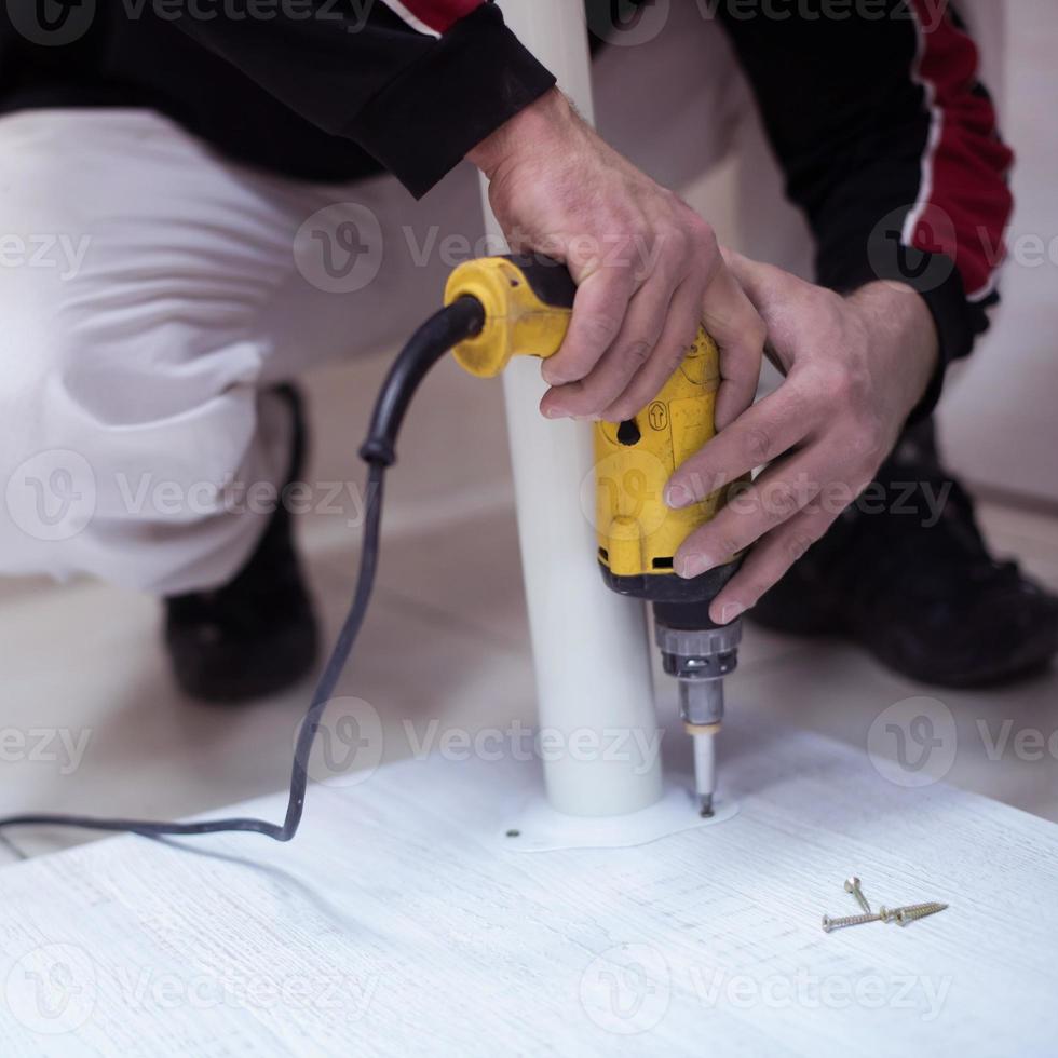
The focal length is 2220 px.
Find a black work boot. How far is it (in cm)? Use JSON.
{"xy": [251, 611], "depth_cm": 139.8}
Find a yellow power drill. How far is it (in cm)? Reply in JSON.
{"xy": [626, 480], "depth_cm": 99.8}
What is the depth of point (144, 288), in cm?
120.4
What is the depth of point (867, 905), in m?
0.982
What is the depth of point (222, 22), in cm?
104.2
